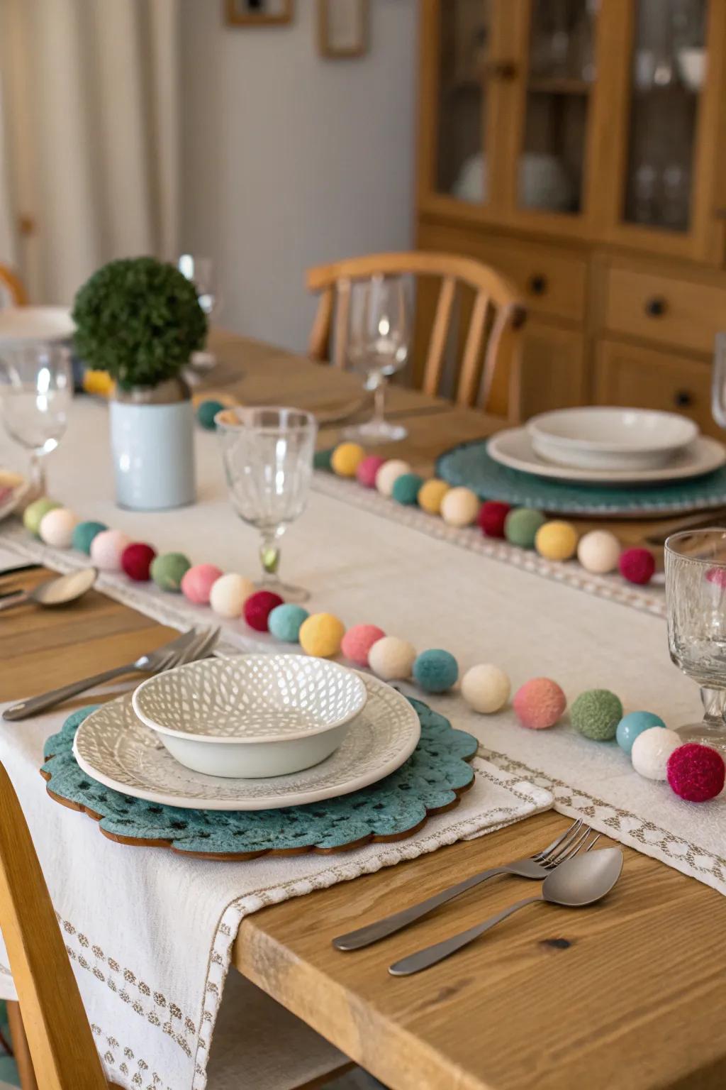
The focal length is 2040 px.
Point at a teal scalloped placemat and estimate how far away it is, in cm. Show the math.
Location: (282, 825)
Endpoints: (57, 799), (471, 783)
Span in the image = √((471 − 57)² + (799 − 783)²) = 414 px
True span ≈ 29.9 cm
Distance = focal length × true span ÷ span in the image = 2040 × 29.9 ÷ 414 = 147.3 cm
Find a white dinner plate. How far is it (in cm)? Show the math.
Location: (187, 788)
Endpoints: (79, 766), (412, 749)
Span in the image = √((412 − 79)² + (766 − 749)²) = 333 px
True span ≈ 24.8 cm
Distance = focal length × true span ÷ span in the image = 2040 × 24.8 ÷ 333 = 151.9 cm
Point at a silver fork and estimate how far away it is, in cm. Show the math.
Location: (516, 866)
Endpoints: (335, 947), (599, 834)
Span in the image = √((599 − 335)² + (947 − 834)²) = 287 px
True span ≈ 20.0 cm
Distance = focal length × true span ÷ span in the image = 2040 × 20.0 ÷ 287 = 142.2 cm
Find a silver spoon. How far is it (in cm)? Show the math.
Location: (554, 890)
Endpoints: (391, 974), (622, 859)
Span in the image = √((622 − 391)² + (974 − 859)²) = 258 px
True span ≈ 17.8 cm
Distance = focal length × true span ÷ span in the image = 2040 × 17.8 ÷ 258 = 140.7 cm
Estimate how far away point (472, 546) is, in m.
2.161
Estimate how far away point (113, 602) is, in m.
1.964
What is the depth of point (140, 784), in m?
1.480
